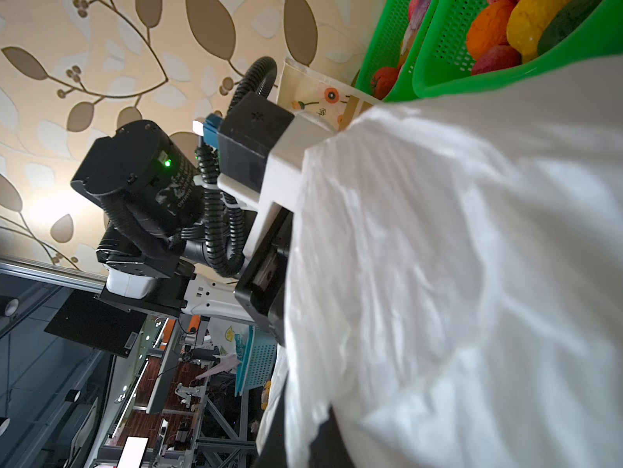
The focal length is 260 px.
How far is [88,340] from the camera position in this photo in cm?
77.0

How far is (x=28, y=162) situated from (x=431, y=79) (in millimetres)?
908

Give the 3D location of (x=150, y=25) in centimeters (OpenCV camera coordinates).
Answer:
(-36.2, -43.8, 56.6)

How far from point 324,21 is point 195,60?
32.4 centimetres

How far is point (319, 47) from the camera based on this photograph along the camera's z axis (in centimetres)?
64.4

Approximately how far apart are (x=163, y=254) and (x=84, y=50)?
645 millimetres

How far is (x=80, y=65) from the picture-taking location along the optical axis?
56.9 centimetres

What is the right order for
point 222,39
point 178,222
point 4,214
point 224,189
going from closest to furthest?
point 224,189
point 178,222
point 222,39
point 4,214

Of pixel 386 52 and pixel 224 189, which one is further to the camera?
pixel 386 52

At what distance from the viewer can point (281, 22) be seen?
61.0cm

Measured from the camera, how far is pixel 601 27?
0.20m

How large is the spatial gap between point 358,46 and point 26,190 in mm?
908

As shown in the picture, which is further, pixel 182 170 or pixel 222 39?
pixel 222 39

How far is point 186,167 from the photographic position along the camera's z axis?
0.18m

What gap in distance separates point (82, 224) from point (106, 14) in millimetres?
478

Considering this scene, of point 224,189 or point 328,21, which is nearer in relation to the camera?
point 224,189

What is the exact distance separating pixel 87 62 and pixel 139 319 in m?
0.70

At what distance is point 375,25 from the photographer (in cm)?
65.0

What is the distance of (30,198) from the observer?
2.119 feet

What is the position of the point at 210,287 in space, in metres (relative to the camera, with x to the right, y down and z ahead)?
(-0.180, 0.089, 0.464)

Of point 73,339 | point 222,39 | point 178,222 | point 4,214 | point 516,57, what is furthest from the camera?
point 73,339

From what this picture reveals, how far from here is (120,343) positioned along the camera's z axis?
815mm

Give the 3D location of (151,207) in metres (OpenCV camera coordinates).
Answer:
(-0.108, -0.017, 0.172)
